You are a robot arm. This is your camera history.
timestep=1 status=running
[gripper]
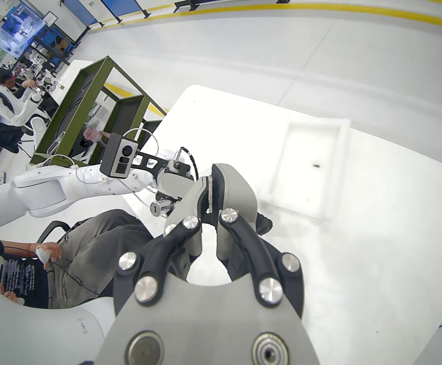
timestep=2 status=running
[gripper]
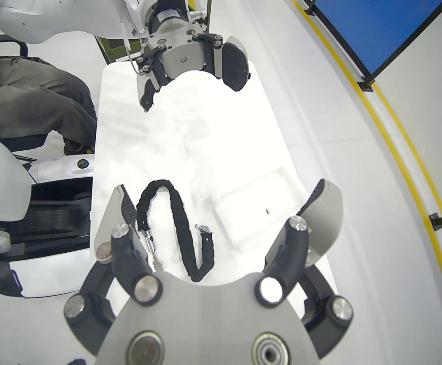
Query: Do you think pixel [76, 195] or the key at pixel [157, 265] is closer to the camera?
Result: The key at pixel [157, 265]
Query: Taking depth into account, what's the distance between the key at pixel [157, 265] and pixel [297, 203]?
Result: 16 in
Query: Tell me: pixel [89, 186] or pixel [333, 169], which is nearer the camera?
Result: Pixel [89, 186]
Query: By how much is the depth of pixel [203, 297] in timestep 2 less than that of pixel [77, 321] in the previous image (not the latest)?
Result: 10 in
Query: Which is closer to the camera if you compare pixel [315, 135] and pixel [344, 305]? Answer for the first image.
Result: Pixel [344, 305]
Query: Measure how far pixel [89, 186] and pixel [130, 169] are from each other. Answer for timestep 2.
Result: 18 in
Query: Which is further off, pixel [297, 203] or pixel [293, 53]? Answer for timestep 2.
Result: Pixel [293, 53]
